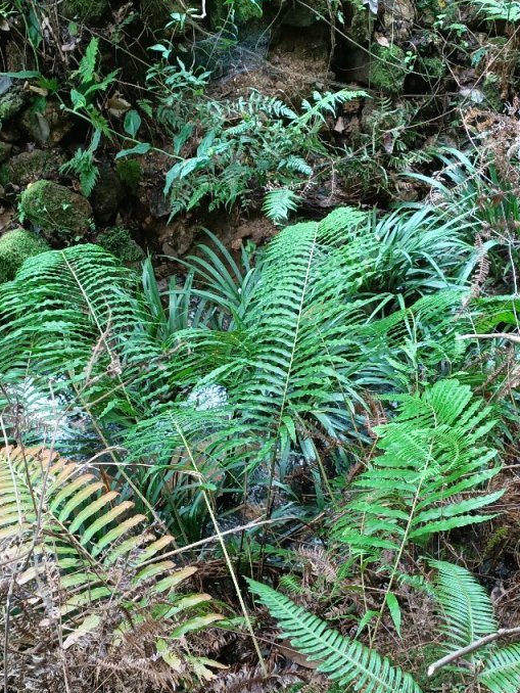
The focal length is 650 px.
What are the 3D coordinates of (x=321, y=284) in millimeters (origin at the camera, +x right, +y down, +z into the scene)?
(208, -212, 2223)

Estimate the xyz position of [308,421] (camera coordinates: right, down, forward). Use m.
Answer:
(0.16, 0.25, 2.19)

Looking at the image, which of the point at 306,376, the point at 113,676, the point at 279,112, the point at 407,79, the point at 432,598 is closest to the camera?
the point at 113,676

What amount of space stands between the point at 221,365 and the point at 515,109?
4.67 feet

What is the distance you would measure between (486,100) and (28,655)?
3.71 metres

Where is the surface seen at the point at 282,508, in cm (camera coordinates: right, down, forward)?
(7, 53, 218)

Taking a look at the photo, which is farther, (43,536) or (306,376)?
(306,376)

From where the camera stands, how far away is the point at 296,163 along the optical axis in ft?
10.3

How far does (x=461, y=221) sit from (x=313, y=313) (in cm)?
138

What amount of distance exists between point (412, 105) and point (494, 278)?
1.36m

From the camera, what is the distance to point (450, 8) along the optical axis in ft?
12.9

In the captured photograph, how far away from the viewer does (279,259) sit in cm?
242

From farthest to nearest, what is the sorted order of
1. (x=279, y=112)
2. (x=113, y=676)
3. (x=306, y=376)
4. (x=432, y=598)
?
(x=279, y=112) → (x=306, y=376) → (x=432, y=598) → (x=113, y=676)

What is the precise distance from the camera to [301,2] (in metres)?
3.48

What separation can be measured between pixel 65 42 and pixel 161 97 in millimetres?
528

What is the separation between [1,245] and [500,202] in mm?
2272

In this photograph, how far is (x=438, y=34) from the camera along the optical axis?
3878mm

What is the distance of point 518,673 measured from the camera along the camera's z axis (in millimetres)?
1239

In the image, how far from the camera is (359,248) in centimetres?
237

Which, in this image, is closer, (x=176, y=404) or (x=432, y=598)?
(x=432, y=598)

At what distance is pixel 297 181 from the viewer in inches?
128

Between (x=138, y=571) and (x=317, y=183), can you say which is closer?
(x=138, y=571)

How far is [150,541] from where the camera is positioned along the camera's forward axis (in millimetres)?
1896
